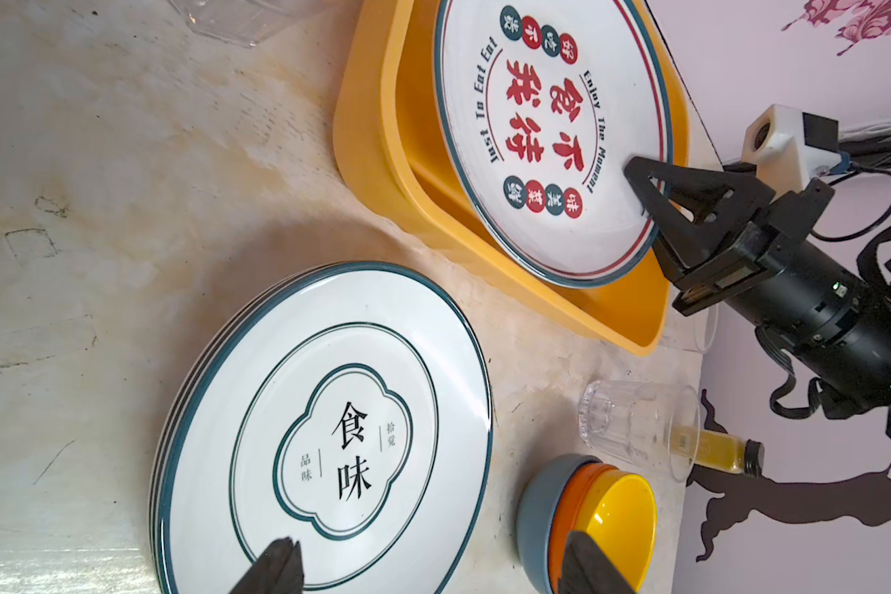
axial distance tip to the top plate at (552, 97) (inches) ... 9.6
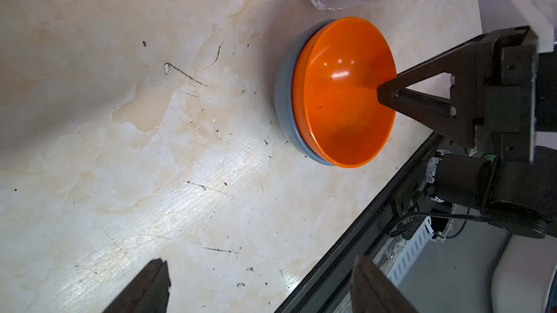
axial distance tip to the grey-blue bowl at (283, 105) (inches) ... 5.3
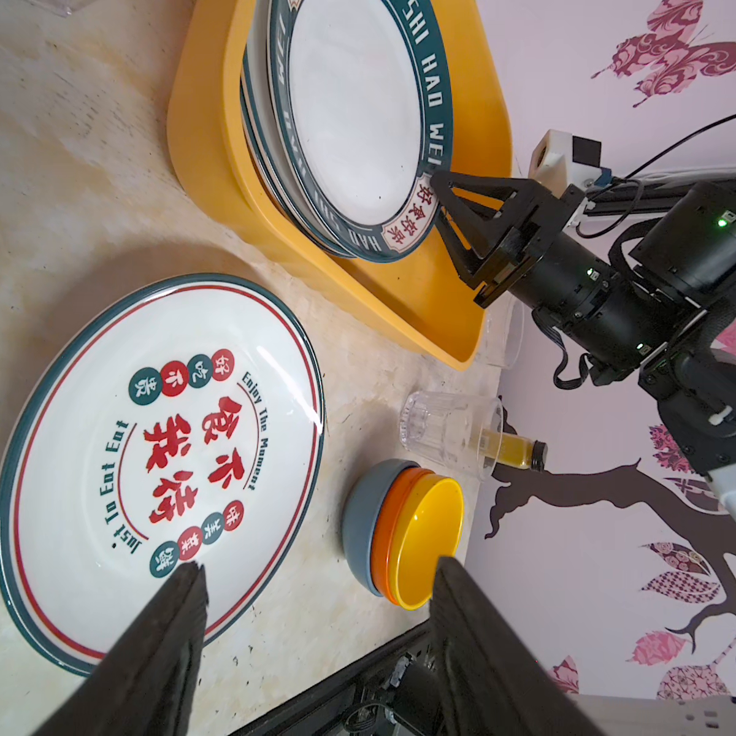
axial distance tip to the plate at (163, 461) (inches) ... 4.7
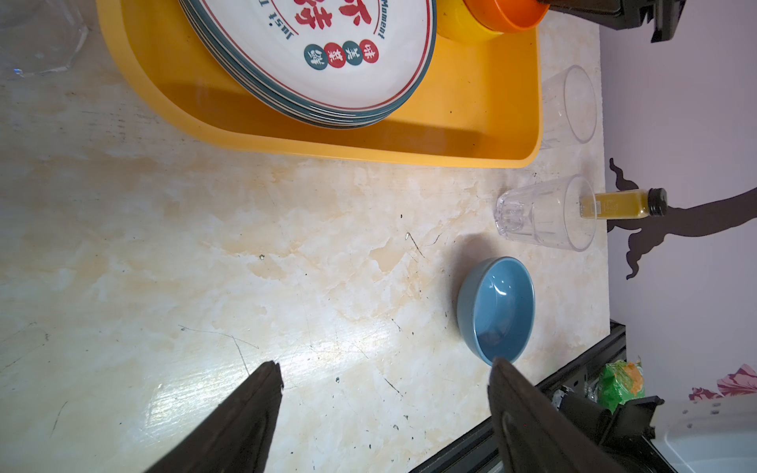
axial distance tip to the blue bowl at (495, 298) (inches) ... 8.1
